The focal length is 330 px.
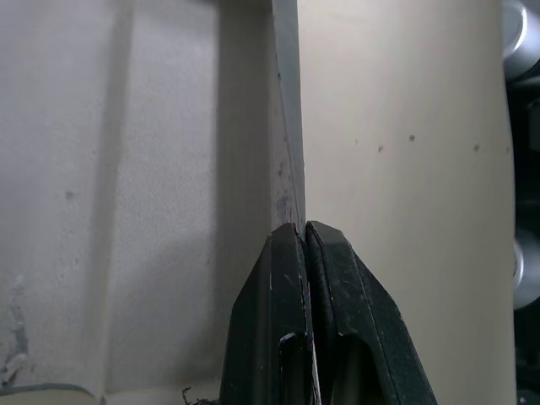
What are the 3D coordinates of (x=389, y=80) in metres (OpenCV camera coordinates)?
(0.058, -0.059, 0.158)

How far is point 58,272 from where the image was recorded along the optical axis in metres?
0.11

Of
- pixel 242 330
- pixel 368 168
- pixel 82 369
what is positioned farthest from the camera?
pixel 368 168

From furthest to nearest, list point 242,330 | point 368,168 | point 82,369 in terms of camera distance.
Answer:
point 368,168 → point 82,369 → point 242,330

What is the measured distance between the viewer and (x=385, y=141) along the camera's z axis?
6.01 inches

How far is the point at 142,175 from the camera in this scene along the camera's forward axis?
0.12 metres

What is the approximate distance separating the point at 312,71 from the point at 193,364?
12.8 centimetres

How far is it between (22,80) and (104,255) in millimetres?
70

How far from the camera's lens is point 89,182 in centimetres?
11.9

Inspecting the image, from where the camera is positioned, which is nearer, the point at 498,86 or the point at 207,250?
the point at 207,250

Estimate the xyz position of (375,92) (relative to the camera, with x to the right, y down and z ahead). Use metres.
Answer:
(0.051, -0.053, 0.156)

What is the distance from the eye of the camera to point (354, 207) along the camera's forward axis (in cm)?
14.3

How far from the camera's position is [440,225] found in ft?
0.50

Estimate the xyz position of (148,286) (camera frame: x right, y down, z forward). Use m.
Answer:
(-0.042, 0.029, 0.117)

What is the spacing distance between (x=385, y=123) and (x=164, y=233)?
0.11 m

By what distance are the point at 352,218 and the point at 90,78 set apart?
0.385 feet

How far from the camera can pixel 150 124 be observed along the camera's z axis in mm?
127

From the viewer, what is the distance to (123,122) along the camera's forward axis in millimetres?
125

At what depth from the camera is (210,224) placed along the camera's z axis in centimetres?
12.5

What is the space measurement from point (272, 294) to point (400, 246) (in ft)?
0.33

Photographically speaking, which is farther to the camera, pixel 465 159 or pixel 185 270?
pixel 465 159

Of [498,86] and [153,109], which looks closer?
[153,109]
